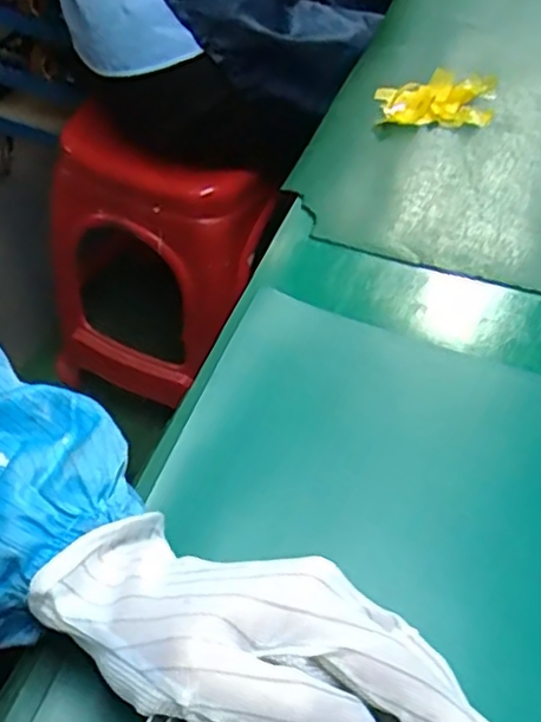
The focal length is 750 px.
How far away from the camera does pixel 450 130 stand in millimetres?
571

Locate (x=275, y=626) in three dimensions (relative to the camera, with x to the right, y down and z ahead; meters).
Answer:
(0.002, 0.081, 0.224)

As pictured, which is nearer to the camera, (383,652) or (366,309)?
(383,652)

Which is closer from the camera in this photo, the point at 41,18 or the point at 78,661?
the point at 78,661

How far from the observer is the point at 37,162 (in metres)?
1.63

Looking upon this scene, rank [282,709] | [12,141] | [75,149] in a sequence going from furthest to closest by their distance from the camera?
[12,141] > [75,149] > [282,709]

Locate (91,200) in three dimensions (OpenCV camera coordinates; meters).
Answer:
(-0.241, -0.215, 1.000)

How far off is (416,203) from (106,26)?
0.49m

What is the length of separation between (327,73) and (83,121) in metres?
0.35

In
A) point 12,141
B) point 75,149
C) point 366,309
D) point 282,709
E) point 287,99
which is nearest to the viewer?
point 282,709

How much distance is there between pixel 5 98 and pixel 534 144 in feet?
4.34

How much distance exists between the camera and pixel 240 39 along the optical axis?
786mm

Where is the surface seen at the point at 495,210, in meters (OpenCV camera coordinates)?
(0.146, -0.097, 0.501)

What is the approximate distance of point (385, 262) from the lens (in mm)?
462

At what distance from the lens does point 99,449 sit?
291 millimetres

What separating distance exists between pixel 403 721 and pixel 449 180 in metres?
0.39

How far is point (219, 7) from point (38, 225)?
44.35 inches

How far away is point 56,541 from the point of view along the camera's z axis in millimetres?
260

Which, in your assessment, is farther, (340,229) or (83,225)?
(83,225)

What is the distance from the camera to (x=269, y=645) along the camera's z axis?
0.731 feet

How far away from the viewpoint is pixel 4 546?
0.25 meters

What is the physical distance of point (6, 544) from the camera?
25.3 centimetres
